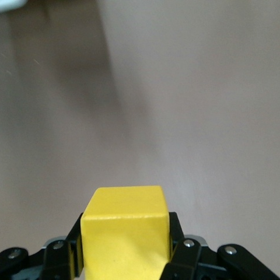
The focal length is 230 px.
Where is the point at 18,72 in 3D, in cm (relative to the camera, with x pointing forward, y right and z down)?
(41.3, -22.1, -12.3)

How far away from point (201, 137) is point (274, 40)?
211 millimetres

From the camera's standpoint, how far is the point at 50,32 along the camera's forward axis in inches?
16.07

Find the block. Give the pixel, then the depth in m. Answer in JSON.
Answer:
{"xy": [125, 224], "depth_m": 0.121}

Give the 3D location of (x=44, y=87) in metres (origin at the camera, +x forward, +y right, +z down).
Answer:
(0.412, -0.173, -0.095)

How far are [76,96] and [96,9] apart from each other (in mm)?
158

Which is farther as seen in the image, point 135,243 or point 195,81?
point 195,81

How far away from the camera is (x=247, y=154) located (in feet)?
1.298

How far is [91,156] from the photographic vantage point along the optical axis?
41.1 centimetres

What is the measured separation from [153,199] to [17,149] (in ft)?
1.191

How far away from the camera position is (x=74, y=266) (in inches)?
4.73

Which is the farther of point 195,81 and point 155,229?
point 195,81

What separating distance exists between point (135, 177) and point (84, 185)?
0.094 m

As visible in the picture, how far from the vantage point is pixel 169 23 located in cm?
39.6

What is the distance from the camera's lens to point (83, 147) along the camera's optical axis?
41.1 cm

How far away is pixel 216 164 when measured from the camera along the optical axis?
399 mm

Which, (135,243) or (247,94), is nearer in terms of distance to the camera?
(135,243)

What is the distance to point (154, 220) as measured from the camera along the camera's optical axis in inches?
4.75
